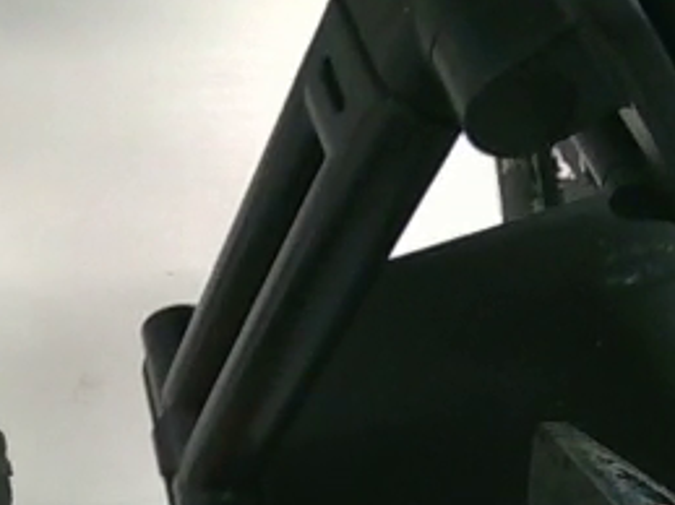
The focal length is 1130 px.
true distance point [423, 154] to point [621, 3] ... 0.025 metres
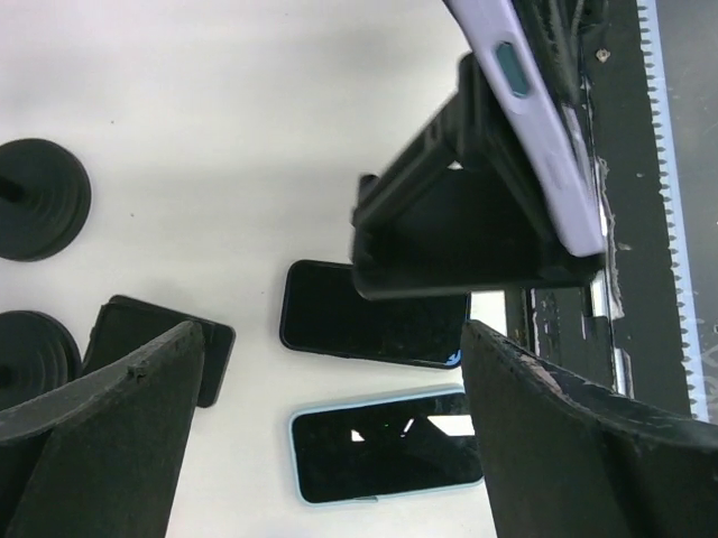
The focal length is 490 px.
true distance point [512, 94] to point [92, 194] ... 0.399 metres
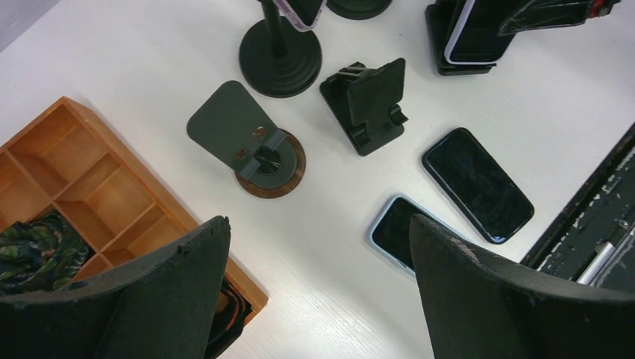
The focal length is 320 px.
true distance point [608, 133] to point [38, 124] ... 0.730 metres
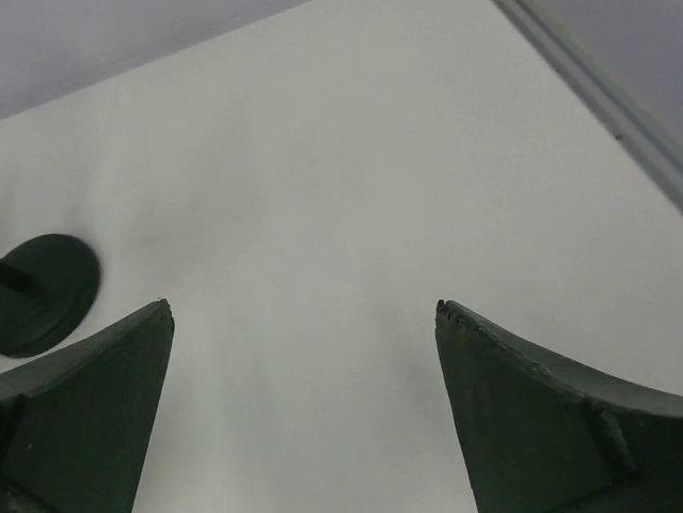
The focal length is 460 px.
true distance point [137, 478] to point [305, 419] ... 0.177 metres
